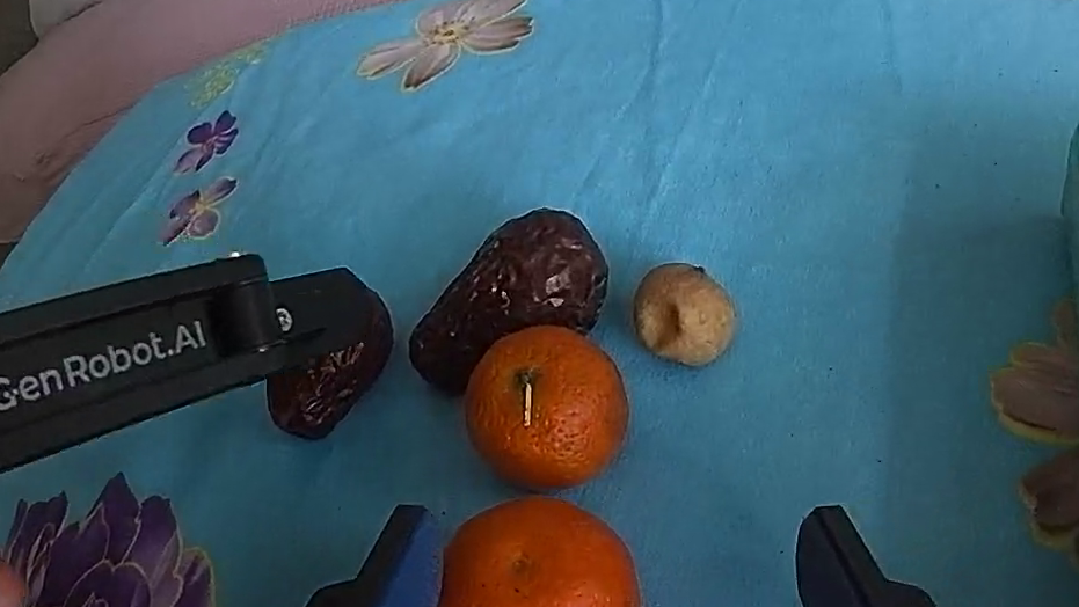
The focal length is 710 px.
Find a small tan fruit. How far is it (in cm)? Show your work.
Pixel: (685, 313)
Edge pixels: (632, 297), (735, 331)
Size in the image = √((735 − 632)² + (331 − 297)²) = 108 px
Actual size ≈ 2.5 cm
Distance from the camera = focal length × actual size / size in the image = 710 × 2.5 / 108 = 16.4 cm
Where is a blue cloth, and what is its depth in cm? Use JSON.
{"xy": [848, 144], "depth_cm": 19.9}
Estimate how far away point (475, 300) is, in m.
0.170
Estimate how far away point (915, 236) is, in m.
0.174
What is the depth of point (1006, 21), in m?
0.217
